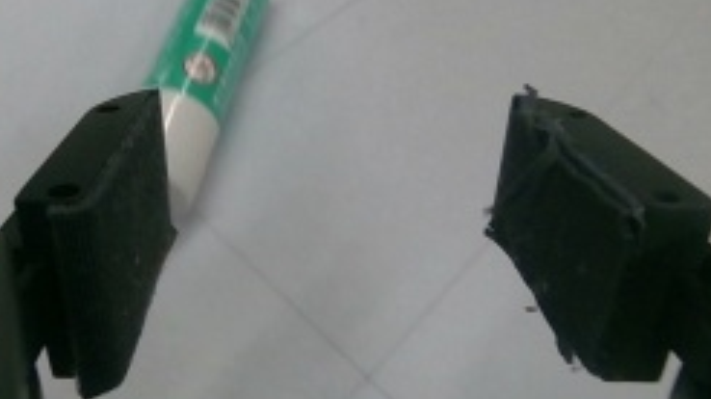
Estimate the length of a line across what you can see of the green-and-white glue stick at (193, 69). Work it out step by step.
Actual size ≈ 2.3 cm
Edges: (159, 57), (235, 85)
Size in pixels = sqrt((235 - 159)^2 + (85 - 57)^2) = 81 px
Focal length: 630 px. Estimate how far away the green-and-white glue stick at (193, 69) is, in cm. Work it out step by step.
Distance = focal length * actual size / size in pixels = 630 * 2.3 / 81 = 17.9 cm
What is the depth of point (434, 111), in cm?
20.6
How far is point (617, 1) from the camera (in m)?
0.240
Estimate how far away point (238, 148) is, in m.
0.192
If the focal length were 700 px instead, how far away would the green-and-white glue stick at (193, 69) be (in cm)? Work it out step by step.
Distance = focal length * actual size / size in pixels = 700 * 2.3 / 81 = 19.9 cm
